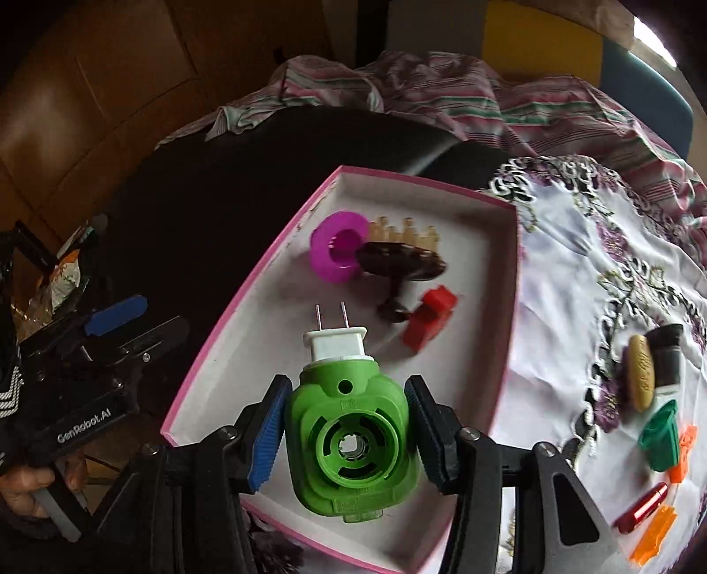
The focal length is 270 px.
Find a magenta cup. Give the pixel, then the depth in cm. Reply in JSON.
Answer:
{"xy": [334, 252], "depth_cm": 19.9}

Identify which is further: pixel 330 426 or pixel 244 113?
pixel 244 113

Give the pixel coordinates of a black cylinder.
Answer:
(667, 353)

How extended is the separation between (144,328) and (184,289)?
6.8cm

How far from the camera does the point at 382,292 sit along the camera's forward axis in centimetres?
20.8

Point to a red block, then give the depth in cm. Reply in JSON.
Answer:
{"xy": [431, 316], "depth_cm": 15.3}

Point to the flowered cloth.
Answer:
(597,274)

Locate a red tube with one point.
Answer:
(641, 508)

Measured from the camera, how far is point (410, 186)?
24.2 cm

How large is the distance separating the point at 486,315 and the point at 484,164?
237mm

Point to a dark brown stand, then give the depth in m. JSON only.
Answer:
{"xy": [398, 265], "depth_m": 0.161}

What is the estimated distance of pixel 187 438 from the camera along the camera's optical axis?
163 millimetres

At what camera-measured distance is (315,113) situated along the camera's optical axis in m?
0.453

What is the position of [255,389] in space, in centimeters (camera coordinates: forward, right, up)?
(18.4, -6.7, -5.9)

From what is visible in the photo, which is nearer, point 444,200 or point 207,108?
point 444,200

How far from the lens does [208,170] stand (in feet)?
1.305

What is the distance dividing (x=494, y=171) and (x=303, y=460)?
0.368 meters

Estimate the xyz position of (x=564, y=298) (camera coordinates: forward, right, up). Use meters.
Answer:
(0.190, 0.199, 0.010)

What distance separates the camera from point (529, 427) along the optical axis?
0.148 meters

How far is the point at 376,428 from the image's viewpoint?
0.089 metres

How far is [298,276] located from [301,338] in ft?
0.191

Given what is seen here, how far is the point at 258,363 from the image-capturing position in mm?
194
